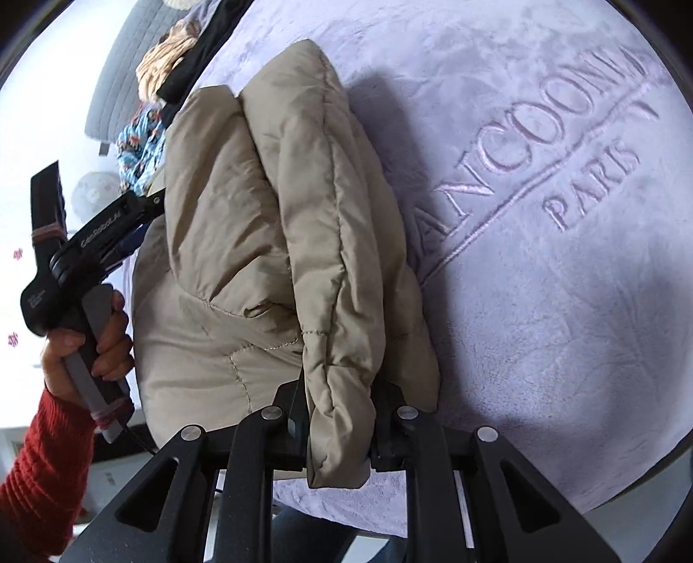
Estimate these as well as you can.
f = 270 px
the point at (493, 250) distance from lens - 10.5 centimetres
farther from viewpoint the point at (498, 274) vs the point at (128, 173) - the point at (128, 173)
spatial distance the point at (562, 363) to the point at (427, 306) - 7.4 centimetres
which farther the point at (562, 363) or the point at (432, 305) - the point at (432, 305)
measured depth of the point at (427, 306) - 12.6 centimetres
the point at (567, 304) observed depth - 8.3 centimetres
